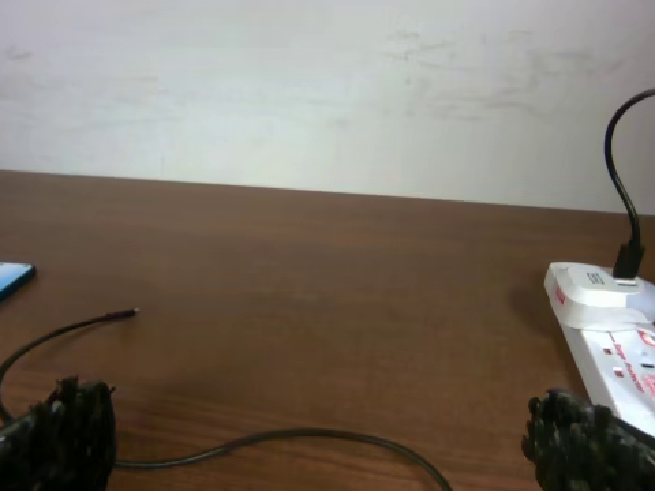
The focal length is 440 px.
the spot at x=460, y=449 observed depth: 28cm
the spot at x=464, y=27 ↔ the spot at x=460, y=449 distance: 46cm
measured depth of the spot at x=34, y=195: 62cm
